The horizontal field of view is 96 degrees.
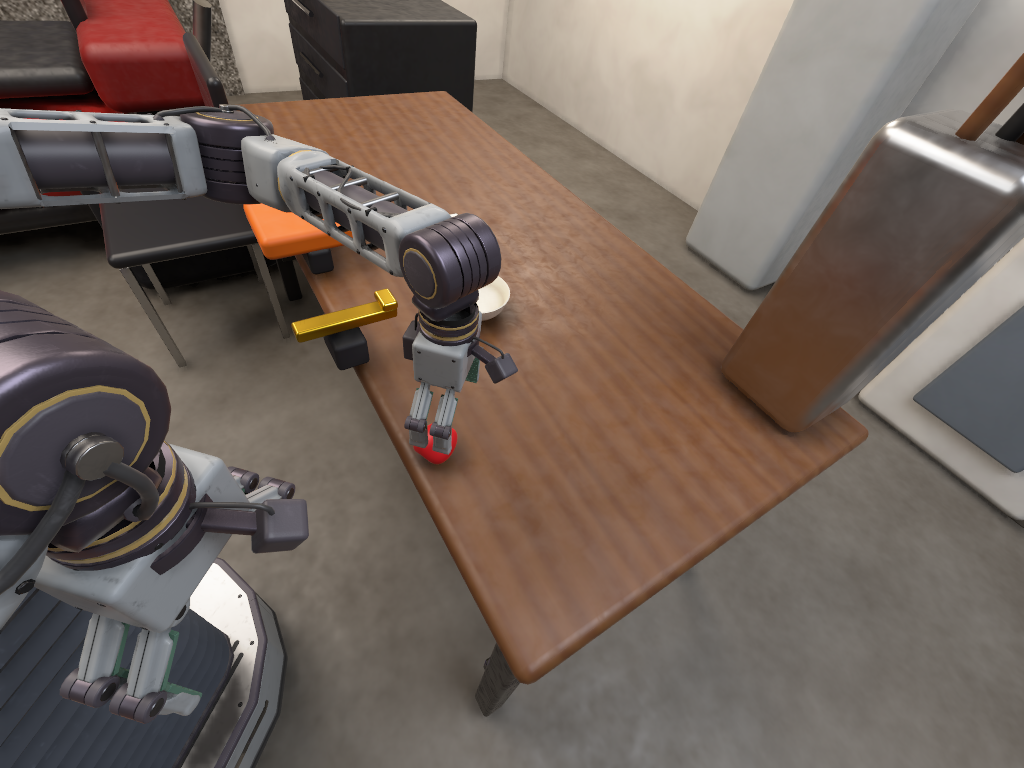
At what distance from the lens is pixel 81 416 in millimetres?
159

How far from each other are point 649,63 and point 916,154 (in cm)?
316.1

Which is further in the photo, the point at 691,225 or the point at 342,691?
the point at 691,225

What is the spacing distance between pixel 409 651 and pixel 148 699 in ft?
3.73

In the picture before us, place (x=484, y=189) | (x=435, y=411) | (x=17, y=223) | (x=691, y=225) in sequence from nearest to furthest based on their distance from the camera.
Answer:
(x=435, y=411)
(x=484, y=189)
(x=17, y=223)
(x=691, y=225)

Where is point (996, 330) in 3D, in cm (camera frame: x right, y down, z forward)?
(167.5, -18.5, 160.1)

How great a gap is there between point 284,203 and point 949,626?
2.15 m

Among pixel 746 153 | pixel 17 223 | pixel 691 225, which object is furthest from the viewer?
pixel 691 225

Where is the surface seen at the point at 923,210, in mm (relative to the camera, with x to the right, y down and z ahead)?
(527, -222, 593)

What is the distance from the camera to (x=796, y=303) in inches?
30.30

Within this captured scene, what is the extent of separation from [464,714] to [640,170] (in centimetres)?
350.7

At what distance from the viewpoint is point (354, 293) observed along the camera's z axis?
99.7cm

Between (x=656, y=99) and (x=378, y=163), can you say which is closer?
(x=378, y=163)

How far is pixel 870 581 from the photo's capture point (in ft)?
5.06

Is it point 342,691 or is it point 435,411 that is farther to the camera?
point 342,691

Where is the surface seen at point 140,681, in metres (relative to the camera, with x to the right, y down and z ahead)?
(-0.205, 0.164, 0.256)

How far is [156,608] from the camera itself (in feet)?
0.78

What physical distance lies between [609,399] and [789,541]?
1.18 m

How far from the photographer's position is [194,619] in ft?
2.79

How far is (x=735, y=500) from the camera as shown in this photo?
2.535 feet

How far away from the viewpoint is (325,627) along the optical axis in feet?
4.14

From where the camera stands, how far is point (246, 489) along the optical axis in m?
0.35

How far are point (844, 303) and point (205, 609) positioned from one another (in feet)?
4.54
